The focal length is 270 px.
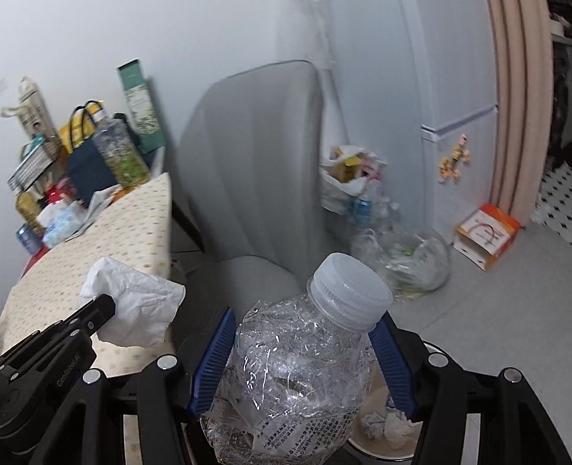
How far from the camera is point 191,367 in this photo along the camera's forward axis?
0.252 ft

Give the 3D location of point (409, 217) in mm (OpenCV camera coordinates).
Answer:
(504, -64, 1045)

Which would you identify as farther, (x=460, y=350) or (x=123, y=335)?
(x=460, y=350)

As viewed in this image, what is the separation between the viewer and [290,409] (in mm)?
98

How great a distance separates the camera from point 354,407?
10.1cm

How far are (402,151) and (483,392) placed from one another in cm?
96.5

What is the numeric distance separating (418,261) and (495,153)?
0.629 meters

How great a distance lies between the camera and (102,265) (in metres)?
0.185

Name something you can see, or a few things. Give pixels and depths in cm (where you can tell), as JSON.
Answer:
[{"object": "orange-and-white box", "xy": [485, 235], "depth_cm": 90.5}, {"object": "small bin", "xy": [390, 449]}, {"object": "clear plastic bag", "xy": [407, 260]}, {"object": "full trash bag", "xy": [345, 182]}, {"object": "tissue", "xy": [133, 302], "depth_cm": 19.0}, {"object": "crushed clear plastic bottle", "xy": [296, 378]}]

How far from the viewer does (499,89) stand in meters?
0.701

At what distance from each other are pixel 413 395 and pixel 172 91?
43.74 inches

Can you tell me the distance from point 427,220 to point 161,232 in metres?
0.905

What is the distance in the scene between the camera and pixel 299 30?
2.807 feet

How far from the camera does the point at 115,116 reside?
0.768 meters

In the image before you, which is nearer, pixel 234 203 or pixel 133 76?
pixel 234 203

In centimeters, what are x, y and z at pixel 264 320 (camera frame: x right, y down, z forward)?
(-1.0, 4.2, 12.5)

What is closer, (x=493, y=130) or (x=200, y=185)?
(x=200, y=185)

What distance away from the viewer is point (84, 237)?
1.739 feet
